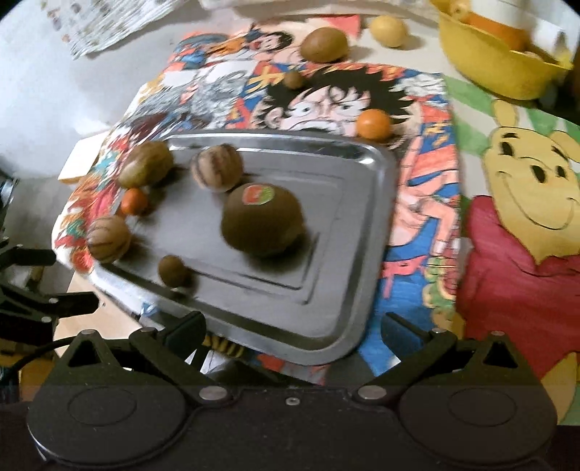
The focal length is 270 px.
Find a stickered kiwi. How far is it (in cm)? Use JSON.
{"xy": [261, 219], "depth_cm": 18.9}
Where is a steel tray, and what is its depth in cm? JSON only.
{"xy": [366, 202], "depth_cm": 22.4}
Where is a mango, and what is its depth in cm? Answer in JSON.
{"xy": [145, 168], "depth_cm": 26.0}
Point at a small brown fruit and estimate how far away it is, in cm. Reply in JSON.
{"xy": [173, 270], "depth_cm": 21.6}
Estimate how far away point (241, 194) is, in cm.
19.6
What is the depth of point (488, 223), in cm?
19.0
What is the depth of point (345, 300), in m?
0.195
